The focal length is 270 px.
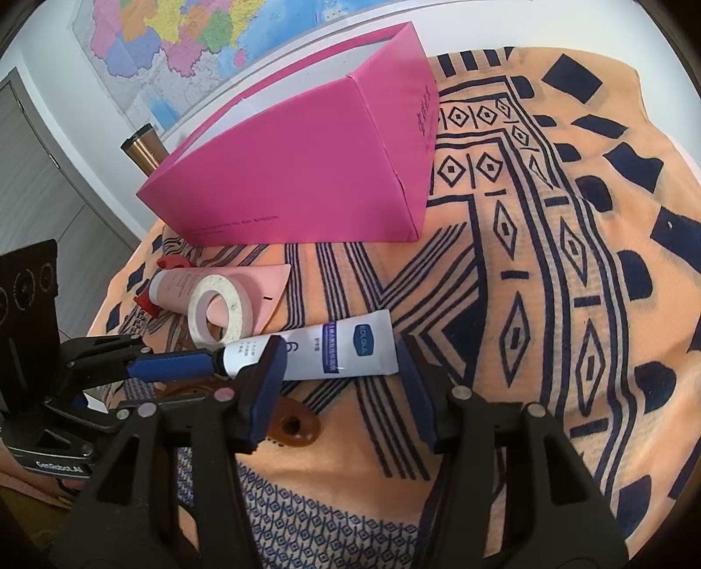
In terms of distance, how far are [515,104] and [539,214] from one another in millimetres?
191

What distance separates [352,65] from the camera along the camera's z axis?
26.6 cm

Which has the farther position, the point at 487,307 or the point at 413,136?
the point at 413,136

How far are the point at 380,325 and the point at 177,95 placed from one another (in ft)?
2.136

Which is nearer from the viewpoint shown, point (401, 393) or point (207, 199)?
point (401, 393)

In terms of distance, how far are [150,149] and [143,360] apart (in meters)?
0.520

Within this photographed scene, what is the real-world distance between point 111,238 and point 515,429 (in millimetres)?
1639

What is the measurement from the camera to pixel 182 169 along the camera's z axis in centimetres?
17.0

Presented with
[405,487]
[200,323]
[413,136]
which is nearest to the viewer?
[405,487]

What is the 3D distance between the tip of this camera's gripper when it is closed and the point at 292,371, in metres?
0.028

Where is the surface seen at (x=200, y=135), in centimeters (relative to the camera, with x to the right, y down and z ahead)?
(-19.7, -20.0, 30.6)

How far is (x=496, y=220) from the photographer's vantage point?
0.145 meters

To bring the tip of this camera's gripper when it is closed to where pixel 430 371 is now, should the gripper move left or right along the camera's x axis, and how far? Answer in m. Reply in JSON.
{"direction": "right", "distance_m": 0.032}

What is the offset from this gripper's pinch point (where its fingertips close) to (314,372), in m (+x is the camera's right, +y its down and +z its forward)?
(-0.014, 0.011, -0.001)

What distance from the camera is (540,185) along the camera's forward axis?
0.139m

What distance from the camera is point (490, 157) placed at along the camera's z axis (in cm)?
18.1

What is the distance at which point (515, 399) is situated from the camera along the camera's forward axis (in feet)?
0.285

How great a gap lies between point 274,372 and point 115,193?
1511 millimetres

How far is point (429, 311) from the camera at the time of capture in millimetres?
133

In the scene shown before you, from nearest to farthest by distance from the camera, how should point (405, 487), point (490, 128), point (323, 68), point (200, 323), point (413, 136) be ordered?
point (405, 487) → point (413, 136) → point (200, 323) → point (490, 128) → point (323, 68)

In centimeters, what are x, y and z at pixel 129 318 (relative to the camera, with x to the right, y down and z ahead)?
(-29.9, 5.8, 29.6)

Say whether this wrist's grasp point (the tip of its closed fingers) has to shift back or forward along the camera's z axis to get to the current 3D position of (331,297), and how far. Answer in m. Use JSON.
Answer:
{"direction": "forward", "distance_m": 0.039}

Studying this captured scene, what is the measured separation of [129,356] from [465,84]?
1.371 feet

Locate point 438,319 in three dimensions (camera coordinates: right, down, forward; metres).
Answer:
(0.049, 0.021, 0.128)

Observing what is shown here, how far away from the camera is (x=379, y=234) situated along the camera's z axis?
17.2 centimetres

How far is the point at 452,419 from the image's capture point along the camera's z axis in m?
0.069
